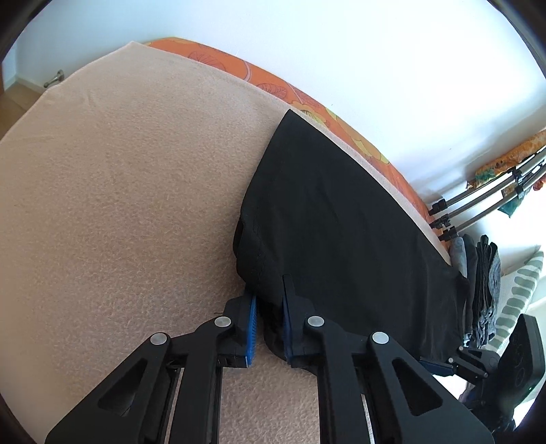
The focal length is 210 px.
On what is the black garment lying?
The black garment is lying on a plain, peach-beige cover.

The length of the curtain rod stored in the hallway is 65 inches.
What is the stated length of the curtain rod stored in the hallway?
65 inches

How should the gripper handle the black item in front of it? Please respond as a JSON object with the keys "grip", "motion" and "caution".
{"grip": "pinch a fold of the fabric gently but firmly", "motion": "lift slowly and smoothly", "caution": "avoid catching the cover underneath"}

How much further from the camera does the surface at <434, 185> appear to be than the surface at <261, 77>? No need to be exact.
9 centimeters.

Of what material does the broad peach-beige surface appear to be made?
It appears to be made of a soft, fleecy fabric.

